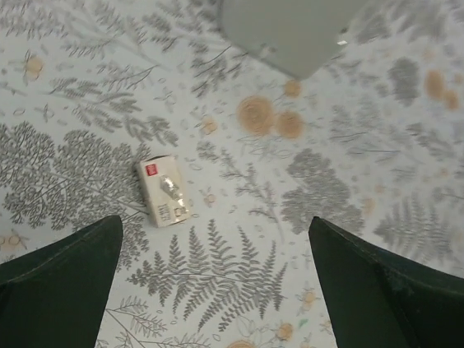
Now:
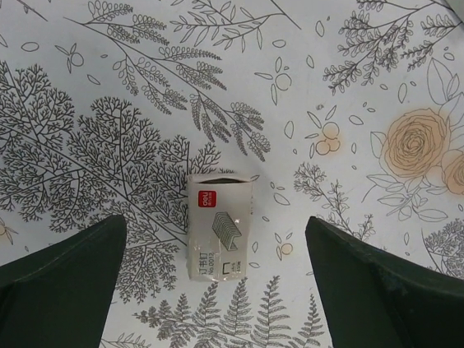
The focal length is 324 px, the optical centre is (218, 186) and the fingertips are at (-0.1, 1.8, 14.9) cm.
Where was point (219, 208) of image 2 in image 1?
[160, 173]
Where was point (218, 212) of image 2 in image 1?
[160, 176]
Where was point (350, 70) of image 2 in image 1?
[204, 85]
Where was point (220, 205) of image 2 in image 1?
[160, 171]
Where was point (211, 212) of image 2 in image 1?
[156, 178]
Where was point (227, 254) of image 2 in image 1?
[175, 203]
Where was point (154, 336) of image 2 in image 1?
[146, 293]
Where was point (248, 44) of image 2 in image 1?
[145, 84]
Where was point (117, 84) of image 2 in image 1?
[77, 122]
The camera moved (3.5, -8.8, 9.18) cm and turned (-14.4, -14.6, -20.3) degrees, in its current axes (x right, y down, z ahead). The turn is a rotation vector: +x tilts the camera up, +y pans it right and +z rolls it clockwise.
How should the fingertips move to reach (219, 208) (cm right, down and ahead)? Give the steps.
Same point in image 1: (160, 173)
Lens distortion: small
Without the rotation = (160, 173) rotated by (14.4, 14.6, 20.3) degrees = (264, 85)
Disparity in y = 85 - 208 = -123 px
Pixels from centre = 85 - 186 = -101 px
Depth = (focal length * move down - pixels from centre * move ahead) / disparity = (324 * (-8.8) - (-101) * 9.18) / (-123) = (-2851.2 - (-927.18)) / (-123) = -1924.02 / (-123) = 15.6 cm
Right of the camera = (x - centre x) * depth / focal length = (219 - 218) * 15.6 / 324 = 0.0 cm
Down from the camera = (y - centre y) * depth / focal length = (208 - 186) * 15.6 / 324 = 1.1 cm
From the fingertips = (right, down, depth) - fingertips = (0.0, 1.1, 15.6) - (-0.1, 1.8, 14.9) = (0.1, -0.7, 0.7) cm
Between the fingers? maybe
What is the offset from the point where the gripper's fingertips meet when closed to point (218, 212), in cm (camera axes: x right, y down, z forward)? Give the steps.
Same point in image 1: (160, 176)
Lens distortion: small
Without the rotation = (160, 176) rotated by (14.4, 14.6, 20.3) degrees = (263, 88)
Disparity in y = 88 - 212 = -124 px
Pixels from centre = 88 - 186 = -98 px
Depth = (focal length * move down - pixels from centre * move ahead) / disparity = (324 * (-8.8) - (-98) * 9.18) / (-124) = (-2851.2 - (-899.64)) / (-124) = -1951.56 / (-124) = 15.7 cm
Right of the camera = (x - centre x) * depth / focal length = (218 - 218) * 15.7 / 324 = 0.0 cm
Down from the camera = (y - centre y) * depth / focal length = (212 - 186) * 15.7 / 324 = 1.3 cm
From the fingertips = (right, down, depth) - fingertips = (0.0, 1.3, 15.7) - (-0.1, 1.8, 14.9) = (0.1, -0.5, 0.8) cm
Between the fingers? maybe
